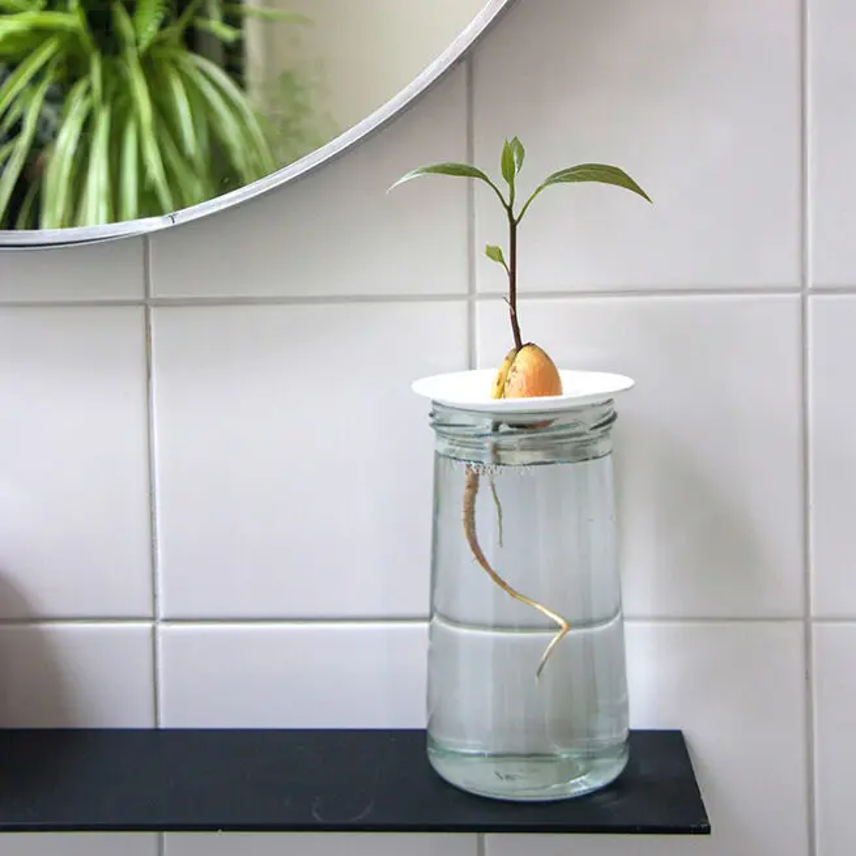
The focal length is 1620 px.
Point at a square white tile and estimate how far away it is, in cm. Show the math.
Pixel: (693, 441)
Edges: (627, 297), (766, 616)
Apparent size = sqrt((766 - 627)^2 + (616 - 297)^2) = 348 px
Physical size ≈ 16.8 cm
Distance from the camera = focal length * physical size / apparent size = 1620 * 16.8 / 348 = 78.2 cm
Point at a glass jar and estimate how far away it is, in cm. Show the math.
Pixel: (526, 604)
Edges: (522, 416), (529, 800)
Apparent size = sqrt((529 - 522)^2 + (800 - 416)^2) = 384 px
Physical size ≈ 17.4 cm
Distance from the camera = focal length * physical size / apparent size = 1620 * 17.4 / 384 = 73.4 cm
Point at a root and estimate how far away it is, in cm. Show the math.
Pixel: (493, 574)
Edges: (467, 467), (553, 650)
Apparent size = sqrt((553 - 467)^2 + (650 - 467)^2) = 202 px
Physical size ≈ 9.1 cm
Distance from the camera = focal length * physical size / apparent size = 1620 * 9.1 / 202 = 73.0 cm
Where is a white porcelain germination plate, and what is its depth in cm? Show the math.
Pixel: (482, 384)
Edges: (414, 390), (631, 384)
Apparent size = sqrt((631 - 414)^2 + (390 - 384)^2) = 217 px
Physical size ≈ 10.0 cm
Distance from the camera = focal length * physical size / apparent size = 1620 * 10.0 / 217 = 74.7 cm
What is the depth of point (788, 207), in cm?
77.3
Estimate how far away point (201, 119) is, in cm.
78.0
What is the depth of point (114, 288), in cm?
79.6
